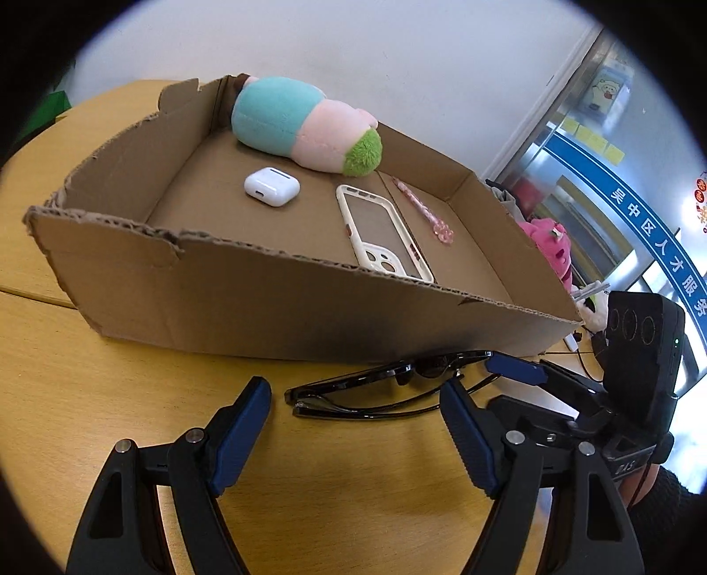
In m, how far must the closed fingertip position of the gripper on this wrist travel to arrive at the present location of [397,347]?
0.030

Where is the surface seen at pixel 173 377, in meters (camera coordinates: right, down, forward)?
(-0.089, 0.035, 0.109)

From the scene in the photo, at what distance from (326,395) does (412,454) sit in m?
0.063

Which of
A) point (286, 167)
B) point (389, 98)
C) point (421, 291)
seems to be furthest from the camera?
point (389, 98)

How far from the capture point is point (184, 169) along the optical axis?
0.192 meters

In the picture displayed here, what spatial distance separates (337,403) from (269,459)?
49mm

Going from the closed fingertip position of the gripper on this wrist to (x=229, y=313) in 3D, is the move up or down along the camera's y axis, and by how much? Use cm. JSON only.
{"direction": "up", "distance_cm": 3.2}

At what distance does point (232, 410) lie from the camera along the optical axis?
0.087 meters

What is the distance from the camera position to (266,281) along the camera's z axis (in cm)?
7.6

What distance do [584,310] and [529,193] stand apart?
59.4 cm

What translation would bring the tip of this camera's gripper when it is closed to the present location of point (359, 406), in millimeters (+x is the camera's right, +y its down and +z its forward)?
(3, 22, 18)

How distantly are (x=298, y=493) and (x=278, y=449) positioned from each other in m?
0.024

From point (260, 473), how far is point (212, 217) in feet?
0.562

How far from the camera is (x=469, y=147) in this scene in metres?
0.817

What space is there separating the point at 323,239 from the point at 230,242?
0.532 ft

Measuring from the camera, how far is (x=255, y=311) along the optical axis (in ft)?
0.296

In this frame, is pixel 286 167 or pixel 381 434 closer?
pixel 381 434

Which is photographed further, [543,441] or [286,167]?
[286,167]

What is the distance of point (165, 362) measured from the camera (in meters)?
0.111

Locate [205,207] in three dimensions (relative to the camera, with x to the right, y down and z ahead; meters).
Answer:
(-0.116, -0.077, 0.177)

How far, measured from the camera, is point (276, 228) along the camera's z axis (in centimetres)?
20.0

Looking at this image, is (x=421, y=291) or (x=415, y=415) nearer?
(x=421, y=291)

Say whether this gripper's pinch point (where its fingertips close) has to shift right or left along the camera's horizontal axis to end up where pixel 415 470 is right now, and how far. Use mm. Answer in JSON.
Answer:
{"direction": "right", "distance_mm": 36}

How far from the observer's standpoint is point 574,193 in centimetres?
67.4

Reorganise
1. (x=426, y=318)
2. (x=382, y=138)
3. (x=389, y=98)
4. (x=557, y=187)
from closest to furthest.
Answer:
(x=426, y=318)
(x=382, y=138)
(x=389, y=98)
(x=557, y=187)

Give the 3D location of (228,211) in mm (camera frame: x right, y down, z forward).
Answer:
(-98, -73, 186)

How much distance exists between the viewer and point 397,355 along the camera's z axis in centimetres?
16.0
